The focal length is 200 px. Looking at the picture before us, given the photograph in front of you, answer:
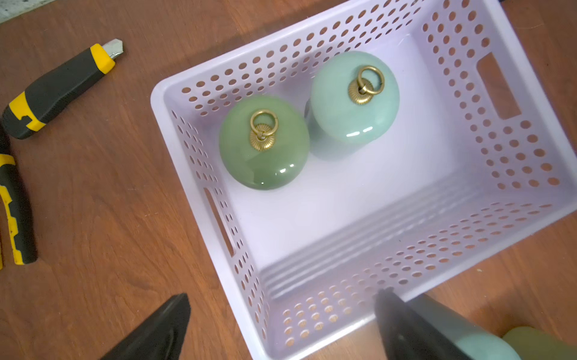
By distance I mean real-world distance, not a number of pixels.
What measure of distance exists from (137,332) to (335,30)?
0.876 feet

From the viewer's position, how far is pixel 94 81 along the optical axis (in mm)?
259

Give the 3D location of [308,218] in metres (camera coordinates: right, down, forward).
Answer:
(0.031, 0.040, 0.259)

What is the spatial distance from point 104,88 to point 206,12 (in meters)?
0.164

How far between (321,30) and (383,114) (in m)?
0.109

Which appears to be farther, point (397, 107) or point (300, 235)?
point (300, 235)

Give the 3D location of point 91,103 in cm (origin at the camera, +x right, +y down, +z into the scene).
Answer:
(-25.0, -9.8, 26.2)

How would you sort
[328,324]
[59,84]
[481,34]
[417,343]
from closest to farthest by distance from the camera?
[417,343]
[328,324]
[481,34]
[59,84]

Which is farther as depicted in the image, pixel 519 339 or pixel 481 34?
pixel 519 339

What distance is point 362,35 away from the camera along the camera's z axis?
24.5 cm

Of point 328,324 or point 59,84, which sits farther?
point 59,84

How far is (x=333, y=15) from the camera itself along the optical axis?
0.196 m

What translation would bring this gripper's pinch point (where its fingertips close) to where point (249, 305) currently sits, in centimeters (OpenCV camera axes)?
(-3.1, 5.0, 8.4)

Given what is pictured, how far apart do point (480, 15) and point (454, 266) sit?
23.7 centimetres

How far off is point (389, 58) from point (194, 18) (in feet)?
0.881

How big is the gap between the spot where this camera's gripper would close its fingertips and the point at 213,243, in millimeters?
102

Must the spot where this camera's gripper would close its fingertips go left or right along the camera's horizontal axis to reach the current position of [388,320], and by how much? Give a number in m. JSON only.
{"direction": "right", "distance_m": 0.043}

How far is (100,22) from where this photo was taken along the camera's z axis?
10.66 inches

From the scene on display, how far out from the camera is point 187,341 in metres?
0.245

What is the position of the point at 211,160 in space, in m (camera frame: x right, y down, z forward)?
(-0.091, -0.028, 0.253)

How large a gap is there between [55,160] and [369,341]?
44.9 cm

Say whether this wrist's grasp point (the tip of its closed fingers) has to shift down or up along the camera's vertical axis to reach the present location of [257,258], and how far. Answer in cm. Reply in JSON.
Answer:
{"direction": "down", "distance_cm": 3.6}

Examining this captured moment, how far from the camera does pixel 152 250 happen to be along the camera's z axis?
25.1cm

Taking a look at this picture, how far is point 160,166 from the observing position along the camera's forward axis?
0.850ft

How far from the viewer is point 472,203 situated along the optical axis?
0.260 metres

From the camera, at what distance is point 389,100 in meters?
0.179

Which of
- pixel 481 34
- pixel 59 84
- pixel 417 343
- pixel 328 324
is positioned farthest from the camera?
pixel 59 84
